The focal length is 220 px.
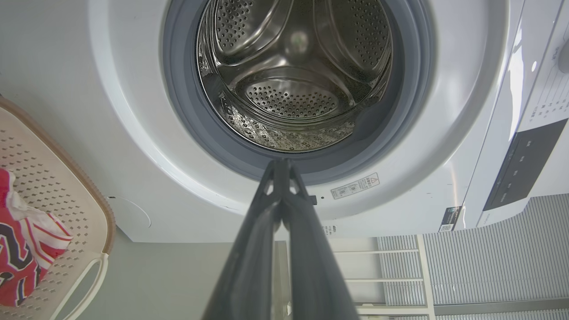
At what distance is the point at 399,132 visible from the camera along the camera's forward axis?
31.4 centimetres

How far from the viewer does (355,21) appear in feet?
1.812

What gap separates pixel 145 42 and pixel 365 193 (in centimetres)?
39.9

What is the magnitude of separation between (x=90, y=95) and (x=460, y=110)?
509 millimetres

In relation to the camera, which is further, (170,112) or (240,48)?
(240,48)

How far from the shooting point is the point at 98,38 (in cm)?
26.4

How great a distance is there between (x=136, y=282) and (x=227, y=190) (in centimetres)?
41.0

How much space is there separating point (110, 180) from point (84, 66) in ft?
0.717

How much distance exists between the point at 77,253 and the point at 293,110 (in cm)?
62.7

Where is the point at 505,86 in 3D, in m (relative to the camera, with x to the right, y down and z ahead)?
(0.263, -0.087, 0.251)

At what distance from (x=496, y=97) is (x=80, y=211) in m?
0.636

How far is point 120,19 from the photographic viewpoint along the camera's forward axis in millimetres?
260

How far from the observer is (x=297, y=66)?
0.644 metres

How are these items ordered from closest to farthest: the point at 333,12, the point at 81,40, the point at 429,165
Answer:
the point at 81,40 → the point at 429,165 → the point at 333,12

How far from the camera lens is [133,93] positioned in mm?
319

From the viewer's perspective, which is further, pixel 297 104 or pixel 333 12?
pixel 297 104

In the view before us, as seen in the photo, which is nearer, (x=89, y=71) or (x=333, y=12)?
(x=89, y=71)

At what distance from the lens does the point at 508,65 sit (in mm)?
238

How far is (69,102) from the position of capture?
31.8 centimetres

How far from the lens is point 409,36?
0.242 metres

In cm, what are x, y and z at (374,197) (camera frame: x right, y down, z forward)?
(15.4, 6.4, 38.3)

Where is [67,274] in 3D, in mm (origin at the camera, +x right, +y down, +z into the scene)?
(-345, 182, 338)

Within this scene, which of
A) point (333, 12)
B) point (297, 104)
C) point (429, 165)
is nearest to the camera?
point (429, 165)
